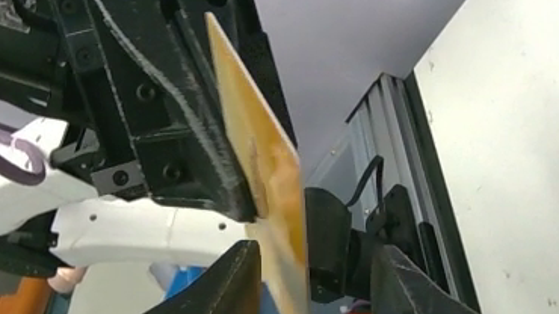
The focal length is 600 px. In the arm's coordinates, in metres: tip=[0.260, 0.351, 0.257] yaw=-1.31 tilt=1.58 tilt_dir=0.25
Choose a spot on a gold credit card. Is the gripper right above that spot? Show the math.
Gold credit card: at (266, 156)
Spot straight below the gripper: (314, 255)
Error right in the picture ≈ 0.024 m, ignoring height (the point only appears left of the landing spot because of the viewpoint)
Error up in the picture ≈ 0.003 m
Picture right, in the arm's axes = (cos(yaw), sin(yaw)) = (cos(-1.31), sin(-1.31)) = (0.258, -0.966)
Picture up, in the arm's axes = (-sin(yaw), cos(yaw)) = (0.966, 0.258)
Move = error right · picture right + error up · picture up = 0.024 · (0.258, -0.966) + 0.003 · (0.966, 0.258) = (0.009, -0.022) m
Goal = tip + move = (0.260, 0.351) + (0.009, -0.022) = (0.269, 0.329) m
Distance to move = √(0.009² + (-0.022)²) = 0.024 m
Lined up (within 0.02 m)? 0.024 ≥ 0.02, so no
